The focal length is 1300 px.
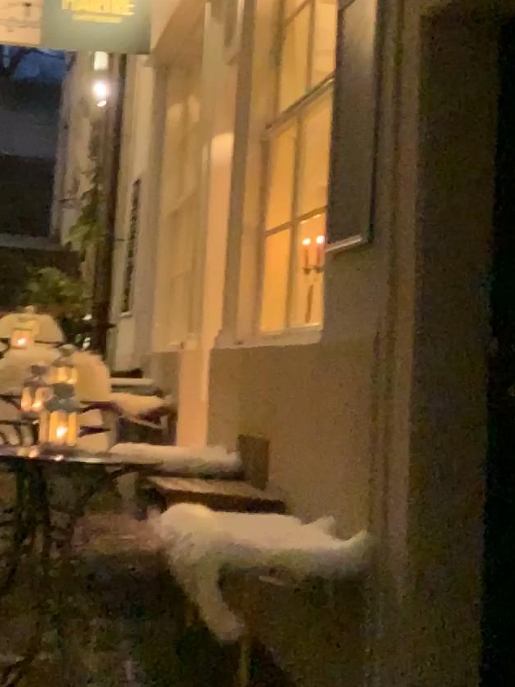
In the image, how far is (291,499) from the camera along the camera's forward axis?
13.0ft

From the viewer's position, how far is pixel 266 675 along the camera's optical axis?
3823 mm

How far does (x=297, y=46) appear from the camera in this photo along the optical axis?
167 inches

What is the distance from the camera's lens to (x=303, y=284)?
4.03 m

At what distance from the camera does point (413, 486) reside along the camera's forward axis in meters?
3.27

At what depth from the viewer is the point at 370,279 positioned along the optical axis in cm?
347

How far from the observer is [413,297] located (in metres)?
3.29

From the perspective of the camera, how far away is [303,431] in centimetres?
394

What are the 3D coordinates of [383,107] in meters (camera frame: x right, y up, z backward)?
(0.33, 0.61, -3.38)

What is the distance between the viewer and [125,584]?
4815 mm
